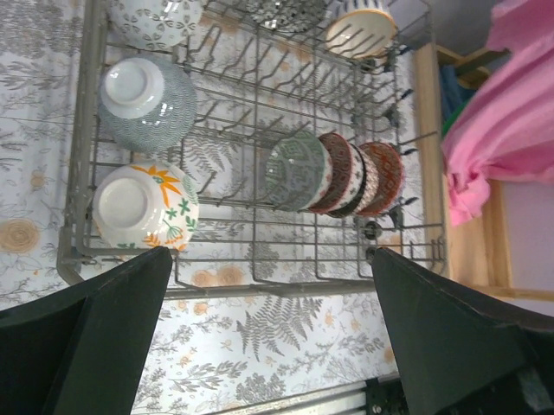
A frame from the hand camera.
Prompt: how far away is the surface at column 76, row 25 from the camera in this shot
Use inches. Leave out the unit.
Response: 17.1

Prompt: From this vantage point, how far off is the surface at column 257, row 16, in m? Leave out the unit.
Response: 0.496

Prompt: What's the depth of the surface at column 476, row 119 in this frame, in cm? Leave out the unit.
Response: 62.5

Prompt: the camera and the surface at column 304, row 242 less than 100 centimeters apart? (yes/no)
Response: yes

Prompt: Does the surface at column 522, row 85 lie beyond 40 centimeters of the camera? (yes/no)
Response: yes

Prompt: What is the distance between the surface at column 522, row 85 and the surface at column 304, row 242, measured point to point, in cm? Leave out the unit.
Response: 46.1

